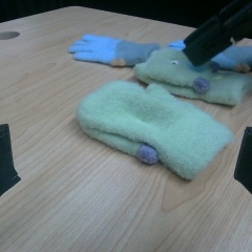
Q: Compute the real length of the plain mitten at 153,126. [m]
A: 0.11 m
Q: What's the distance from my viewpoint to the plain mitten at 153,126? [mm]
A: 175 mm
